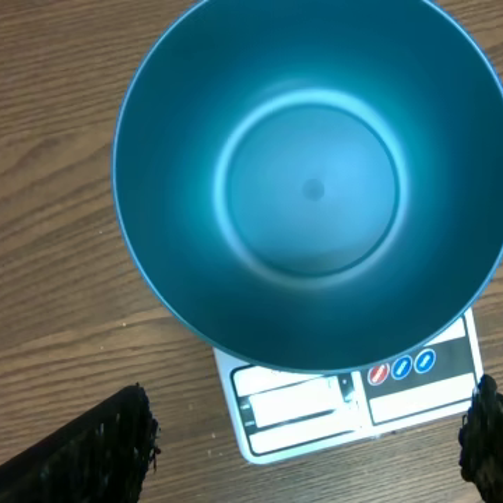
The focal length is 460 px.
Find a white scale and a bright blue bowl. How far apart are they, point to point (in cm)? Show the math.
White scale: pixel (299, 412), depth ≈ 26.7 cm
Bright blue bowl: pixel (319, 175), depth ≈ 25.5 cm
Difference in the image plane ≈ 13.8 cm
Depth difference = 26.7 - 25.5 = 1.2 cm
Total distance = √(difference in the image plane² + depth difference²) = √(13.8² + 1.2²) = 13.9 cm
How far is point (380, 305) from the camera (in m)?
0.226
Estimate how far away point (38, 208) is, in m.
0.278
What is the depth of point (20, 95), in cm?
27.9
